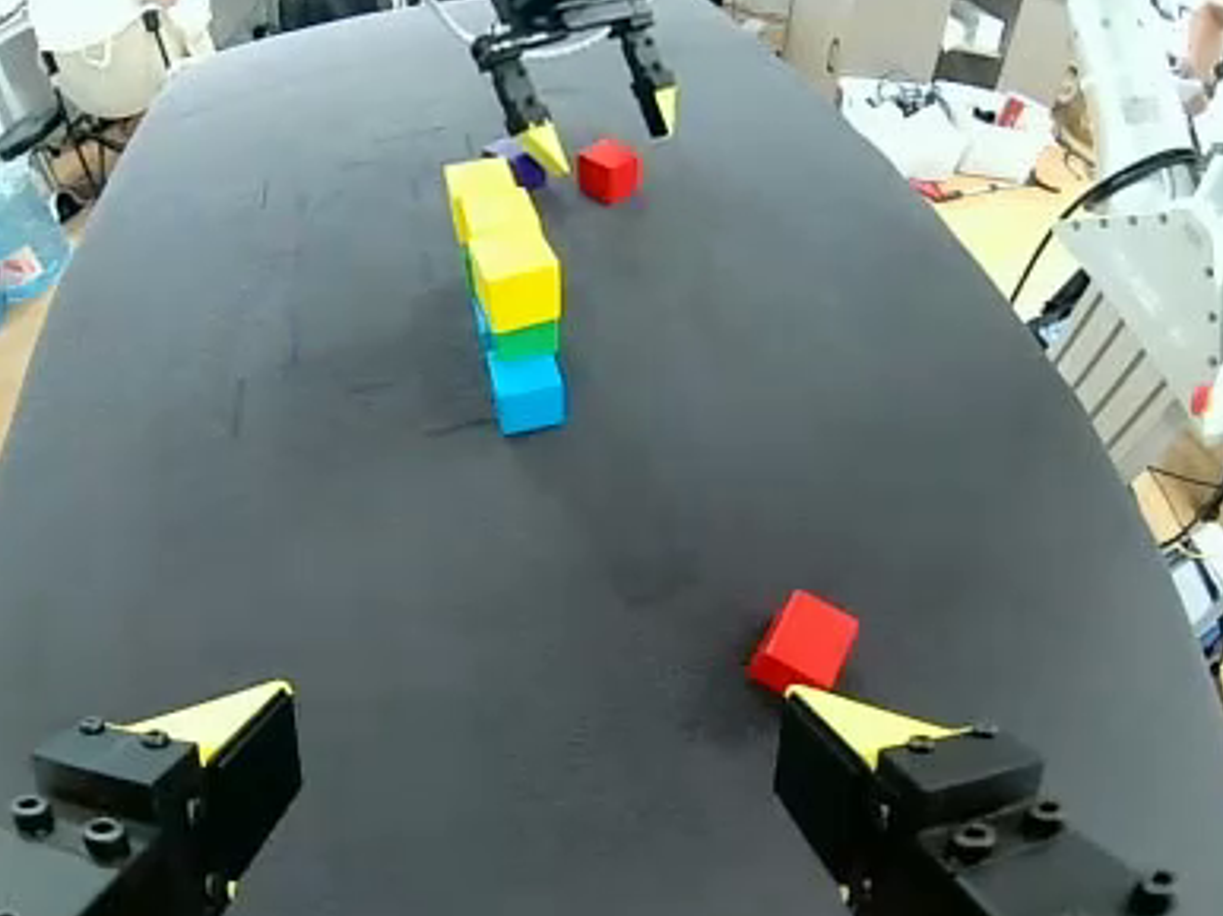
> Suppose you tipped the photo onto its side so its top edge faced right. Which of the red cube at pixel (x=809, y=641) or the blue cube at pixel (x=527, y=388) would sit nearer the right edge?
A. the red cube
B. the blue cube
B. the blue cube
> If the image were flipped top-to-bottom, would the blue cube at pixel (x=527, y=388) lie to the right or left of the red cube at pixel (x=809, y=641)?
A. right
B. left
B. left
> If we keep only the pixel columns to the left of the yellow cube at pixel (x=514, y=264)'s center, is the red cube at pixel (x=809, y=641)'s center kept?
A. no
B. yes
A. no
